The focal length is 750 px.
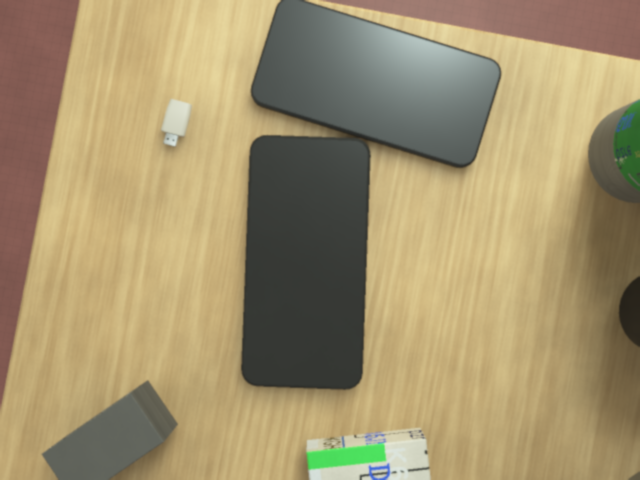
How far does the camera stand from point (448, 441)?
1.504ft

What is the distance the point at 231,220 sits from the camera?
1.510 ft

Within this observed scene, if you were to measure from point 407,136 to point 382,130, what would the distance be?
0.015m

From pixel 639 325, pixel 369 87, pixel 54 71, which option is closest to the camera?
pixel 639 325

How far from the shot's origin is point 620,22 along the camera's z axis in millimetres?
1326

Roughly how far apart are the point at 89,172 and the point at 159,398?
14.4 cm

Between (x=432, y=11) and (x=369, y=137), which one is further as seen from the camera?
(x=432, y=11)

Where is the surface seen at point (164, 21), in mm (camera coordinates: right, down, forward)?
(-95, -134, 462)

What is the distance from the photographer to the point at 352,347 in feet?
1.480

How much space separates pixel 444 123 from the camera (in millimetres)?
453

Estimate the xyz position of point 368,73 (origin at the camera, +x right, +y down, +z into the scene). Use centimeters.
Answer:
(2.9, -10.0, 45.3)

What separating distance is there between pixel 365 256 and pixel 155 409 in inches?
5.99

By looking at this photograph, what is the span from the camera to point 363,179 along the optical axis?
1.484 ft

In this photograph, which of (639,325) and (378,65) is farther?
(378,65)

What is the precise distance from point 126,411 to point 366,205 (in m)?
0.181

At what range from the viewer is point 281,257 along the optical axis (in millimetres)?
452

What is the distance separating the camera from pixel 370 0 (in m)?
1.327
